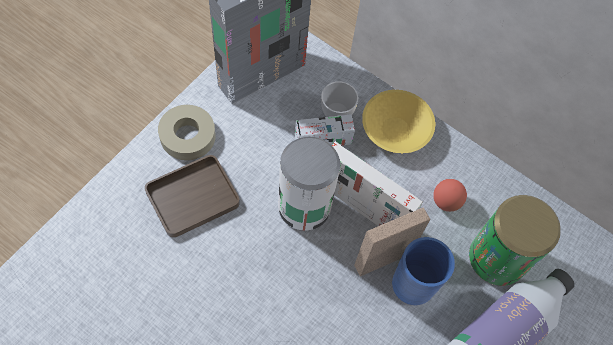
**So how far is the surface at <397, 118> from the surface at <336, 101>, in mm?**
~85mm.

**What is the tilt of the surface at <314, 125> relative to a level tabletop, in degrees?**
~0 degrees.

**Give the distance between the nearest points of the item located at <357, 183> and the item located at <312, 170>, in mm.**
~4mm.

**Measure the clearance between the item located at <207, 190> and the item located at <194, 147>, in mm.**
~8mm.

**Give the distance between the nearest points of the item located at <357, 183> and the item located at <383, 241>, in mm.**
~4mm.

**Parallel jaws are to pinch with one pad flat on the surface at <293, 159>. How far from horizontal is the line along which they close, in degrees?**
~90 degrees.

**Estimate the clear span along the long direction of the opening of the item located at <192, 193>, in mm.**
~93mm.

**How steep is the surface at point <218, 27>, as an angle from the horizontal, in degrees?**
~90 degrees.

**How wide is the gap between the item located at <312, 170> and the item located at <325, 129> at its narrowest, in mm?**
~48mm.

